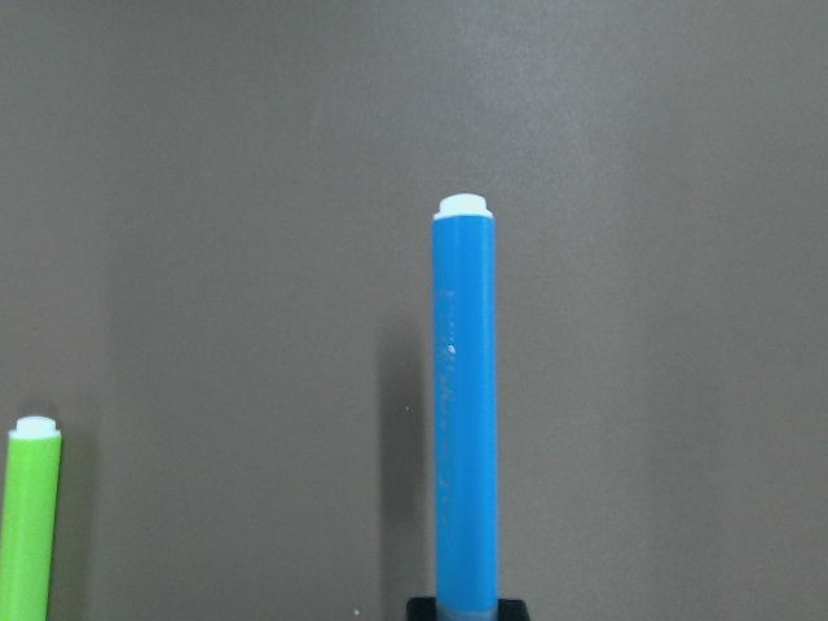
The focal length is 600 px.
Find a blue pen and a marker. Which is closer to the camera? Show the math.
Blue pen: at (463, 223), depth ~ 13.7 cm
Marker: at (32, 462), depth ~ 19.4 cm
Compare the depths: 13.7 < 19.4
Closer to the camera: blue pen
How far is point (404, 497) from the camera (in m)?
0.20
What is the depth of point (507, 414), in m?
0.21
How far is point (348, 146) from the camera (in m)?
0.21
